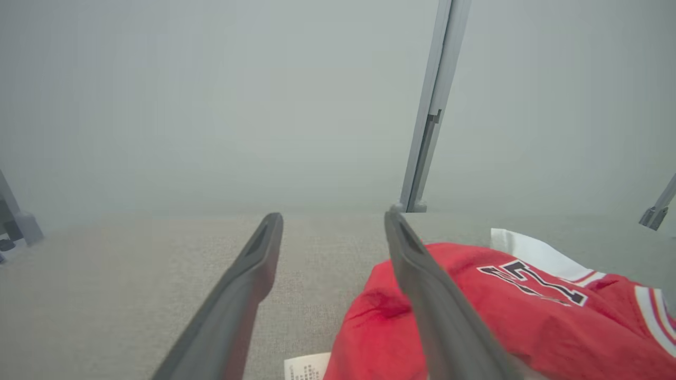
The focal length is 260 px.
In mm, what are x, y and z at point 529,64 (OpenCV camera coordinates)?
(475, -341, 623)

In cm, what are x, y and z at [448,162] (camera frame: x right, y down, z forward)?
(31.0, -10.9, 72.7)

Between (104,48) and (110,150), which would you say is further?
(110,150)

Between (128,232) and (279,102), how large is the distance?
0.388 metres

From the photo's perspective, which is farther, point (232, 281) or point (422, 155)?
point (422, 155)

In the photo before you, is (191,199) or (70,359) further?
(191,199)

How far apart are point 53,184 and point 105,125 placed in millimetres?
209

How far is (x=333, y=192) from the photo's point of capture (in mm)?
708

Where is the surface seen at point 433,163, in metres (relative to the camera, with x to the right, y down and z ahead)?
(0.269, -0.107, 0.725)

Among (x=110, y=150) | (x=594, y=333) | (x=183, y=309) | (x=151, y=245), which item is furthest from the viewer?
(x=110, y=150)

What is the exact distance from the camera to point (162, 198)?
25.01 inches

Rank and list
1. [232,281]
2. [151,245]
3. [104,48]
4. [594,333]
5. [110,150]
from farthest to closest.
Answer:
[110,150] > [104,48] > [151,245] > [594,333] > [232,281]

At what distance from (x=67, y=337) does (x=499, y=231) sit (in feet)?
1.474

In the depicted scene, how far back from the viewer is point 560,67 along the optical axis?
63.4 cm

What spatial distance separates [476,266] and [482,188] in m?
0.637

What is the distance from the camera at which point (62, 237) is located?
0.333m

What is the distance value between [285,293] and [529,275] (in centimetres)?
22.8

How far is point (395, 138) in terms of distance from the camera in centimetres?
66.7

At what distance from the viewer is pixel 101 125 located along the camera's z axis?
0.540 metres

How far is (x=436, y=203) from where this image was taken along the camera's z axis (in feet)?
2.586

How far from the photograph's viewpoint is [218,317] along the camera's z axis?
0.206 ft

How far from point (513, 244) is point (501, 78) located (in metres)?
0.527

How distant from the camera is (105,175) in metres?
0.587
